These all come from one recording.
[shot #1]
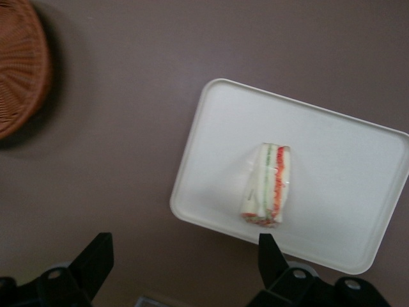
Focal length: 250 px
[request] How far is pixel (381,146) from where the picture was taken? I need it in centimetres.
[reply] From the viewpoint of this photo, pixel (381,146) is 42.3cm away.
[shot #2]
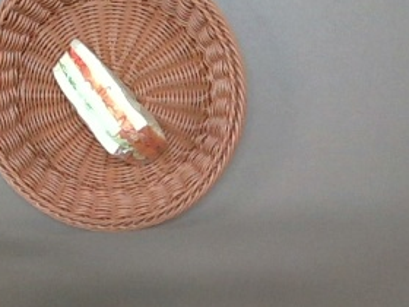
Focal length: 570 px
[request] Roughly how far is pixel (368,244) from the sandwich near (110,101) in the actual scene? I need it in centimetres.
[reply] Pixel (368,244) and the sandwich near (110,101) sit about 36.9cm from each other.
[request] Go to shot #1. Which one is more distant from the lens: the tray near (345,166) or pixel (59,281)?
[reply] Of the tray near (345,166) and pixel (59,281), the more distant from the viewpoint is the tray near (345,166).
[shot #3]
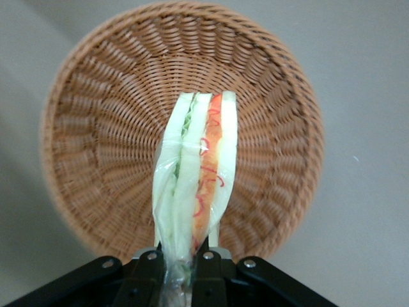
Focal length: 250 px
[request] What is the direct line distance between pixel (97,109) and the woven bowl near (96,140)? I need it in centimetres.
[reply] A straight line from pixel (97,109) to the woven bowl near (96,140) would be 3.8cm long.
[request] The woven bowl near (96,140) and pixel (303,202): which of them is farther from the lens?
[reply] Between the woven bowl near (96,140) and pixel (303,202), the more distant from the lens is the woven bowl near (96,140).
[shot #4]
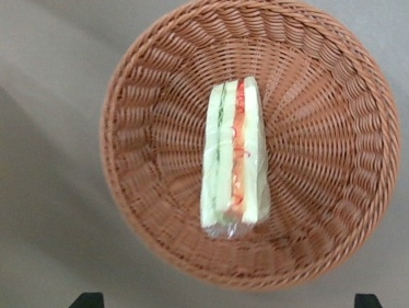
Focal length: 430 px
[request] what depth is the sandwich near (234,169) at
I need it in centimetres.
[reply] In this image, the depth of the sandwich near (234,169) is roughly 36.7cm.
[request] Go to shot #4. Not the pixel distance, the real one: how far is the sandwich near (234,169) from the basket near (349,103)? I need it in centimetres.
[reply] The real-world distance between the sandwich near (234,169) and the basket near (349,103) is approximately 14.2cm.
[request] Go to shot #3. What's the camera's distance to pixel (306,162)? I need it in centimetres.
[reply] Seen from the camera, pixel (306,162) lies at a depth of 25.2cm.
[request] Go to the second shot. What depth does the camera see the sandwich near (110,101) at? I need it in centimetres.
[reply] The image puts the sandwich near (110,101) at a depth of 56.9cm.
